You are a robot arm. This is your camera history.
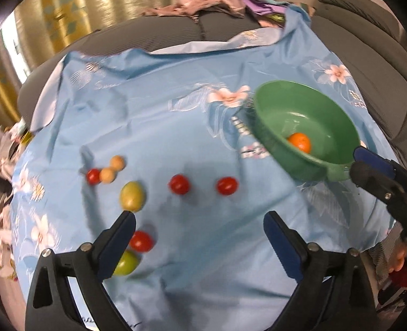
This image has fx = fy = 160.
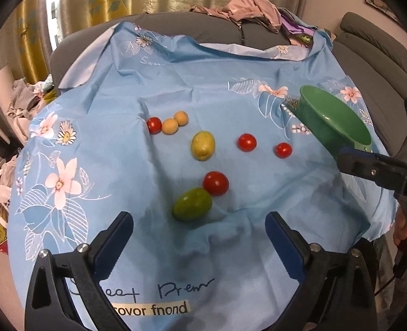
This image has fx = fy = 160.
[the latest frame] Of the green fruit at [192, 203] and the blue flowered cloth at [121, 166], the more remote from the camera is the blue flowered cloth.
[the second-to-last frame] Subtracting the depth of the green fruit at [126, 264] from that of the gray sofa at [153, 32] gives 10 inches.
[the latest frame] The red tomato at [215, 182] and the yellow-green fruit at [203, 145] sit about 2 inches from each other.
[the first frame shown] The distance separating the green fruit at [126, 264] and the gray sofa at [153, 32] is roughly 25 inches.
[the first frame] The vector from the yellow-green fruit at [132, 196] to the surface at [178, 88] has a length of 12 inches.
